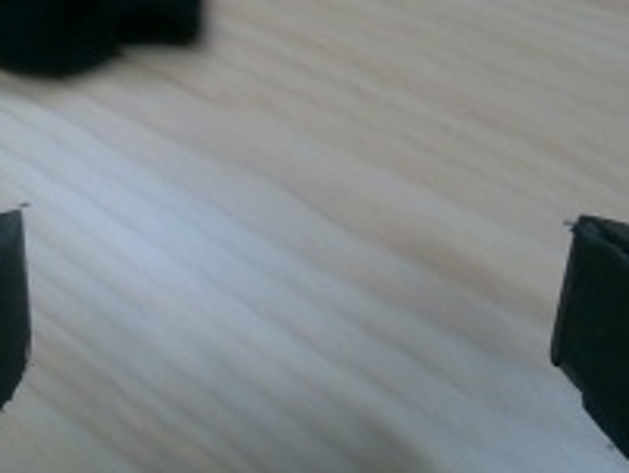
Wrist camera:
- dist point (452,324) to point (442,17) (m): 0.096
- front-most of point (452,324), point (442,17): point (452,324)
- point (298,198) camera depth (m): 0.160
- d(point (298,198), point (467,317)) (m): 0.045
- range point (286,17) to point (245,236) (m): 0.074
